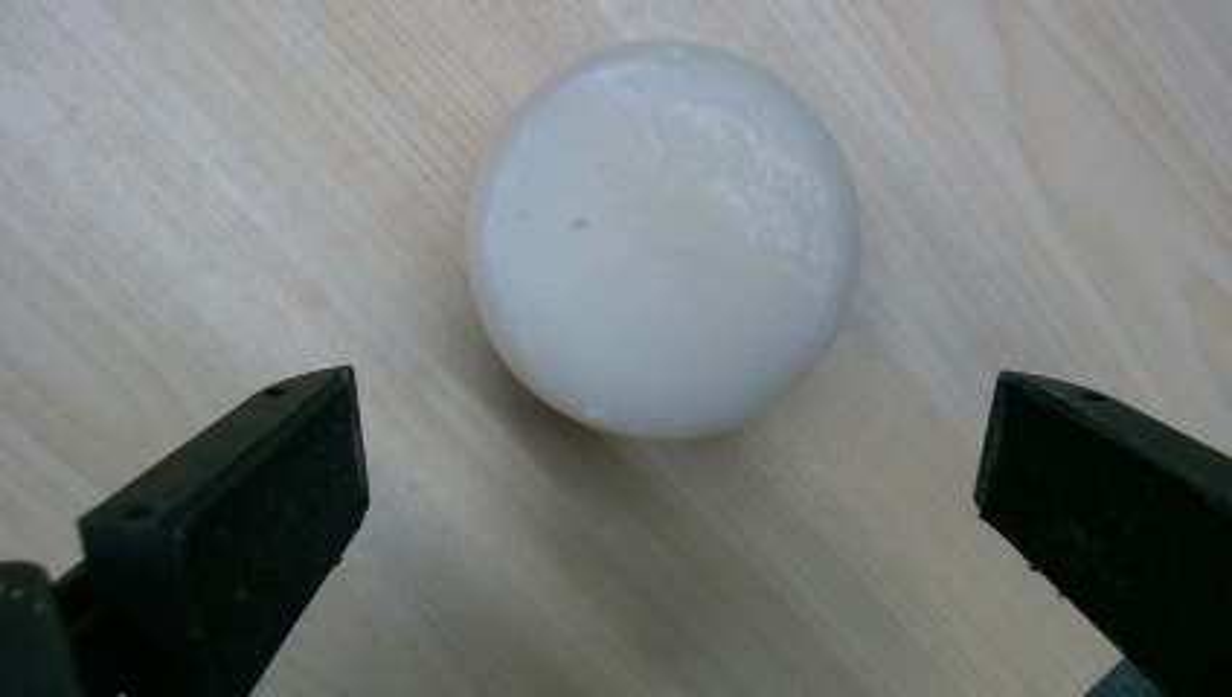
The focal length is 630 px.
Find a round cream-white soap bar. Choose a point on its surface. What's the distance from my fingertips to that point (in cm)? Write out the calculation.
Where the fingertips would meet: at (664, 384), depth ≈ 11.2 cm
Round cream-white soap bar: at (663, 254), depth ≈ 9.8 cm
Ahead = object depth - fingertip depth = 9.8 - 11.2 = -1.4 cm
Right of the fingertips ≈ -0.1 cm
Down from the fingertips ≈ -2.1 cm
Total distance = sqrt(ahead^2 + right^2 + down^2) = sqrt((-1.4)^2 + (-0.1)^2 + (-2.1)^2) = 2.5 cm
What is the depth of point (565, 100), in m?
0.10
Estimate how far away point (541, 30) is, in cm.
13.0
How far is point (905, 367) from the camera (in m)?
0.14
